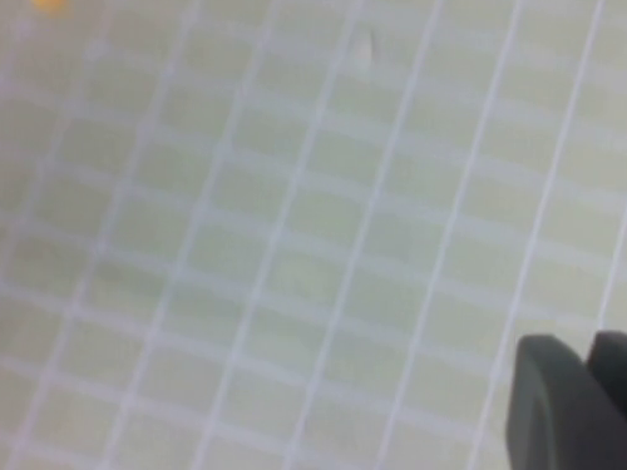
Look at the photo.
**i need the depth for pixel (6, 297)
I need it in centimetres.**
I'd estimate 38.7 centimetres.

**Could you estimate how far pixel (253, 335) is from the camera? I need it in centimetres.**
38.6 centimetres from the camera.

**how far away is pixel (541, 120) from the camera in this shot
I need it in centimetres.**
I'd say 41.9 centimetres.

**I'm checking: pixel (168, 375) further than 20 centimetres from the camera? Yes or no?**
yes

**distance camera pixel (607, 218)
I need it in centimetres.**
Around 41.0 centimetres.

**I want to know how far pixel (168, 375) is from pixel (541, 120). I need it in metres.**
0.241 metres or so.

